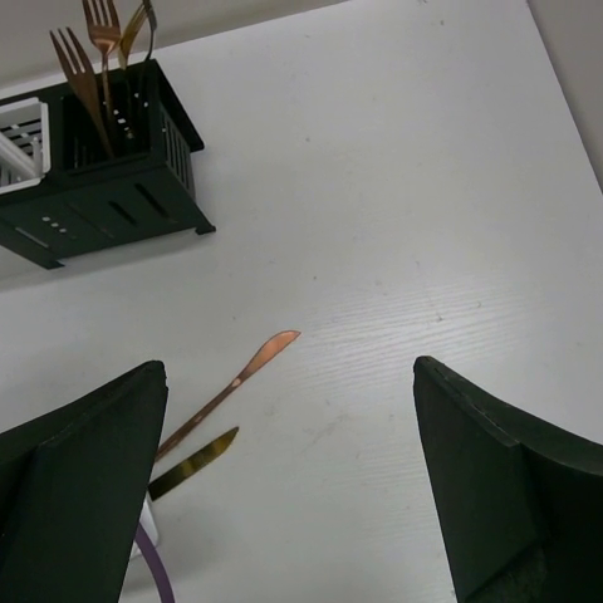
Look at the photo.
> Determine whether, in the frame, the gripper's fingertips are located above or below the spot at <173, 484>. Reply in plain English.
The gripper's fingertips appear above the spot at <173, 484> in the frame.
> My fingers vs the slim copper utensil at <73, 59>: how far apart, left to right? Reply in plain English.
For the fingers to line up with the slim copper utensil at <73, 59>, the hand should shift 18.1cm left.
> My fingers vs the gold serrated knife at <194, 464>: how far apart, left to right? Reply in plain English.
For the fingers to line up with the gold serrated knife at <194, 464>, the hand should shift 9.7cm left.
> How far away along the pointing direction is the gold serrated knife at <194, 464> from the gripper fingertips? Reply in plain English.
Looking down the gripper's axis, the fingertips are behind the gold serrated knife at <194, 464> by 9.7cm.
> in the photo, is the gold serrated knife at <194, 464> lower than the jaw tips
Yes.
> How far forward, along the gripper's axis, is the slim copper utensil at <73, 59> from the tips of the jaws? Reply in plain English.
The along-axis distance from the fingertips to the slim copper utensil at <73, 59> works out to 32.5cm.
